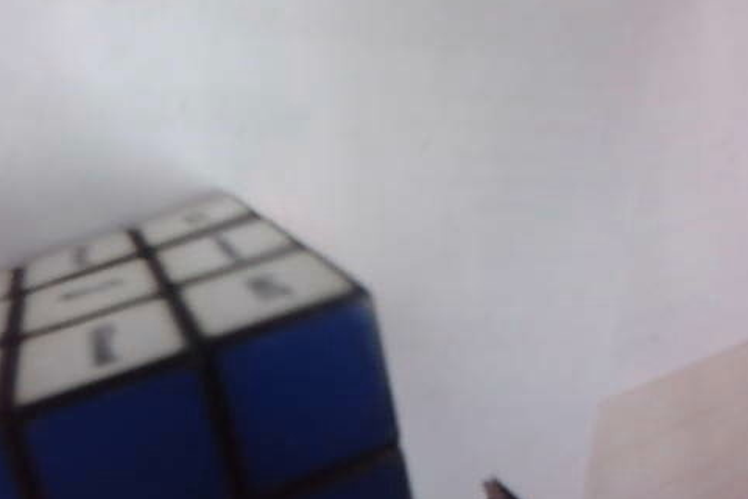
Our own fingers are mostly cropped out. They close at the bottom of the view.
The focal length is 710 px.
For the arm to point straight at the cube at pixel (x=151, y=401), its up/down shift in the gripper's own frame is 2.9cm up.
